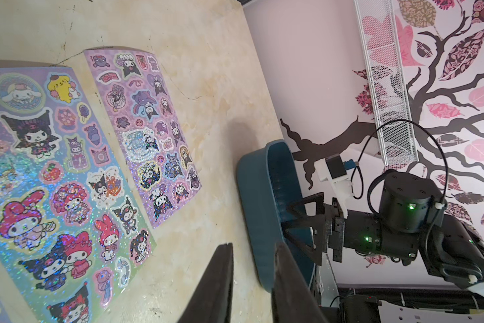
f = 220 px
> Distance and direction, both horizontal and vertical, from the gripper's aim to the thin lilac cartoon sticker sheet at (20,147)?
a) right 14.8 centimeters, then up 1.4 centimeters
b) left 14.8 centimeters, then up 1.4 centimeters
b)
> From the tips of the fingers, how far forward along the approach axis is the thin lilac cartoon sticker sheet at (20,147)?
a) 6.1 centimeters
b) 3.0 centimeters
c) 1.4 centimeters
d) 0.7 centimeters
a)
